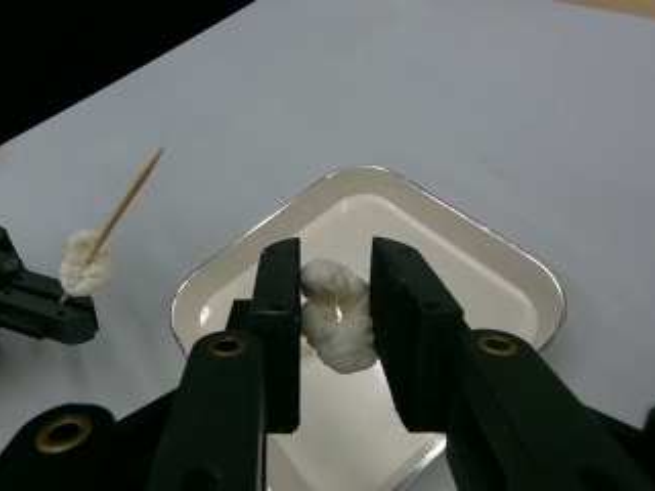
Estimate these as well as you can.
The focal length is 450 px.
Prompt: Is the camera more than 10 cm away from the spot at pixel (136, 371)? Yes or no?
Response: Yes.

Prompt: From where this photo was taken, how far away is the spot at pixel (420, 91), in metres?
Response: About 0.335 m.

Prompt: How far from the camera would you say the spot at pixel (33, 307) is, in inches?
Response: About 7.4 in.

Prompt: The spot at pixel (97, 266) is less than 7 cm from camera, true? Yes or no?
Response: No.

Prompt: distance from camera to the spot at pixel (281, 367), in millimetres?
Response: About 75 mm.

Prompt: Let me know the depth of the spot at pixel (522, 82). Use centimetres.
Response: About 31.2 cm.

